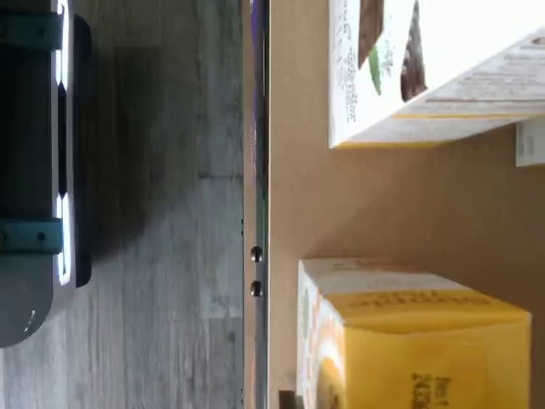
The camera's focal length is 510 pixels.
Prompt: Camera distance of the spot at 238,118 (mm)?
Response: Around 988 mm

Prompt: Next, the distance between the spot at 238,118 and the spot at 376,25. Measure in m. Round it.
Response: Around 0.85 m

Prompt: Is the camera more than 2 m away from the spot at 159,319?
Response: No

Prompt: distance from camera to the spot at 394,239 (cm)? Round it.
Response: Around 26 cm

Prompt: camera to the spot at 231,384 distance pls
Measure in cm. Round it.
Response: Around 99 cm

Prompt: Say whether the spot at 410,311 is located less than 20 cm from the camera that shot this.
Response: Yes

